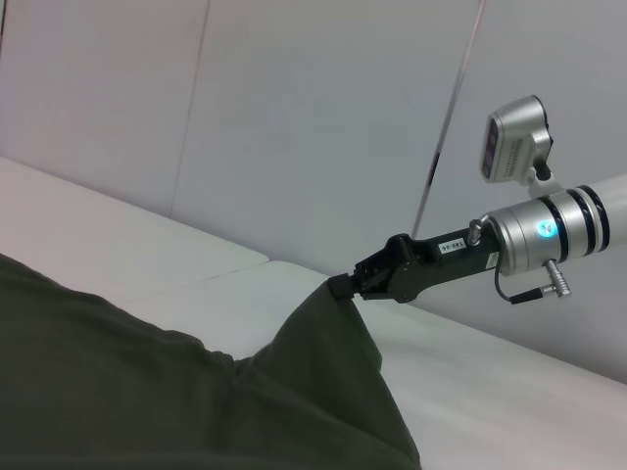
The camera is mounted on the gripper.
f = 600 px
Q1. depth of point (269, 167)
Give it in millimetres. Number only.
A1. 868

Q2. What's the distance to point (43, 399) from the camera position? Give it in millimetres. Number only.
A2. 376

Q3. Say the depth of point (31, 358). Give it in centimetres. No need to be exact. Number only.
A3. 42

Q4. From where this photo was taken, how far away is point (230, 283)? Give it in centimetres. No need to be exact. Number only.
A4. 70

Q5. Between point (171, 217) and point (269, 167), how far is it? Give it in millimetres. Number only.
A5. 188

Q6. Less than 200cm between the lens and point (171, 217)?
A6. Yes

